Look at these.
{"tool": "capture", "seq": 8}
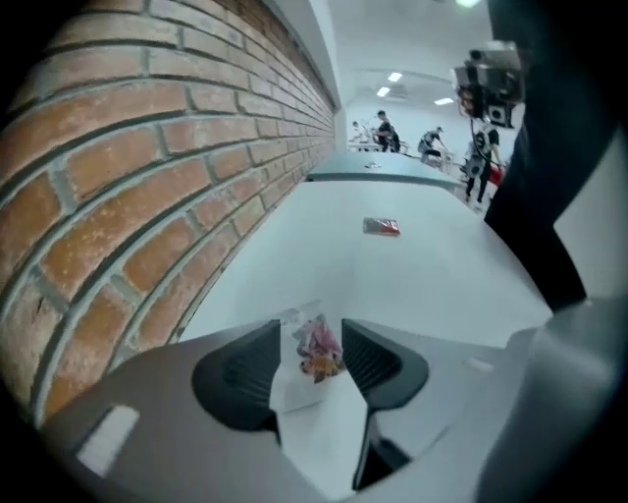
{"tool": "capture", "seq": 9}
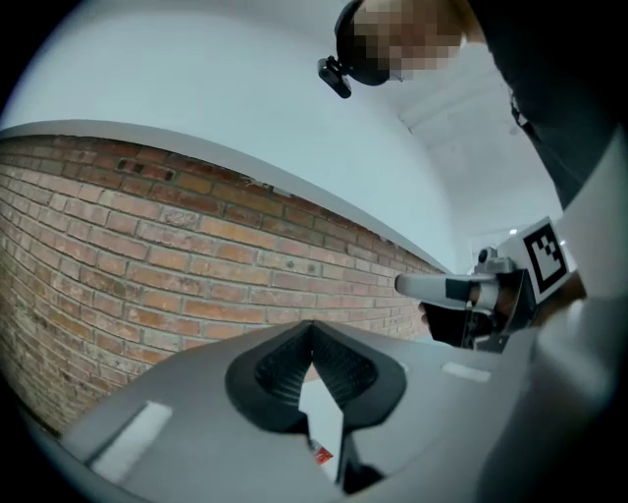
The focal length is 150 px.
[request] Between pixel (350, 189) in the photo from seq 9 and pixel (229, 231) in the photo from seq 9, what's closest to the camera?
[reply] pixel (229, 231) in the photo from seq 9
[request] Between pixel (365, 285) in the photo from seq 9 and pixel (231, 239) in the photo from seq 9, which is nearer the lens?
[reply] pixel (231, 239) in the photo from seq 9
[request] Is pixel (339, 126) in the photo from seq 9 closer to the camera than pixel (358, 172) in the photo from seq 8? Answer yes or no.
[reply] Yes.
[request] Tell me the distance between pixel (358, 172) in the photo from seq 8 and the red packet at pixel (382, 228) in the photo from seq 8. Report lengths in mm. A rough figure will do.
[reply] 479
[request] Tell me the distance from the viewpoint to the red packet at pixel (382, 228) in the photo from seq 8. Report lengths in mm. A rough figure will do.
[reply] 272
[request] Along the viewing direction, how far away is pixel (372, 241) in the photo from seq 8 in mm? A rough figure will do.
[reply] 247
